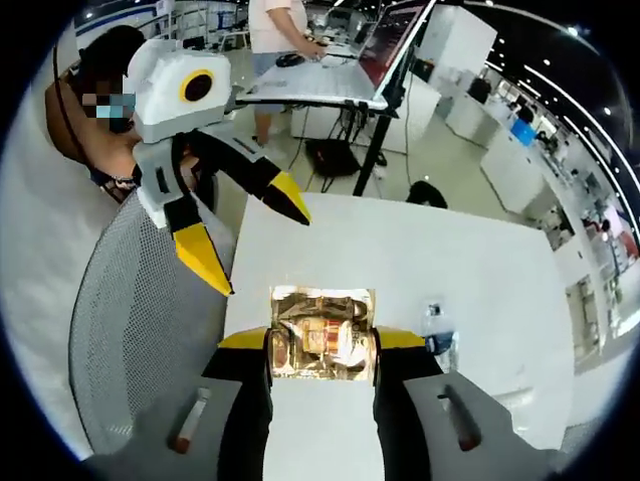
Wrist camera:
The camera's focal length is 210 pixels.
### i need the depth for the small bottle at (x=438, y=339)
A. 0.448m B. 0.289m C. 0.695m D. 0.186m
B. 0.289m

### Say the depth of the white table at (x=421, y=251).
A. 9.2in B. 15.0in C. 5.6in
B. 15.0in

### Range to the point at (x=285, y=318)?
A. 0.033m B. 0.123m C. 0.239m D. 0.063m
B. 0.123m

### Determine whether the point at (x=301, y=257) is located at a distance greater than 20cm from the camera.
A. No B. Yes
B. Yes

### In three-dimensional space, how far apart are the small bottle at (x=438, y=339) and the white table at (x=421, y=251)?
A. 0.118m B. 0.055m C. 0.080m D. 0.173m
D. 0.173m

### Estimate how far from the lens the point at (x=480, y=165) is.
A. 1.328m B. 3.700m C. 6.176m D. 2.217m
D. 2.217m

